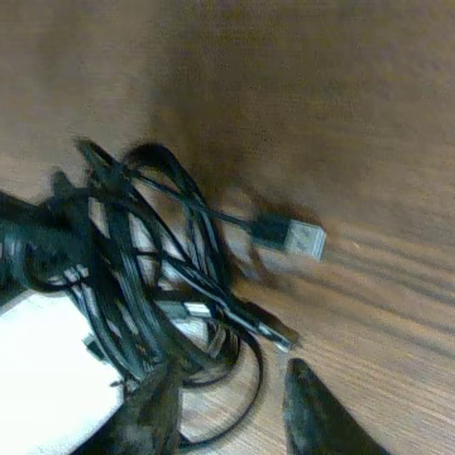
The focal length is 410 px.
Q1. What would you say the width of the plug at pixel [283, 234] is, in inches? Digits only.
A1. 0.6

